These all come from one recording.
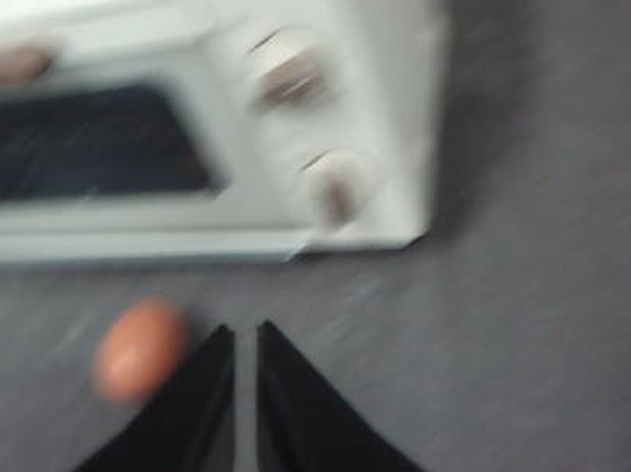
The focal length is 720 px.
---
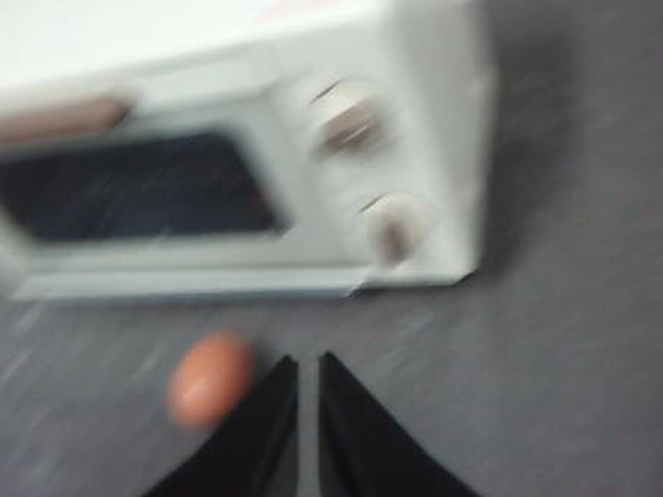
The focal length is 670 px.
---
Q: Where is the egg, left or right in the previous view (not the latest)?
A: Left
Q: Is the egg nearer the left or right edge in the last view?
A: Left
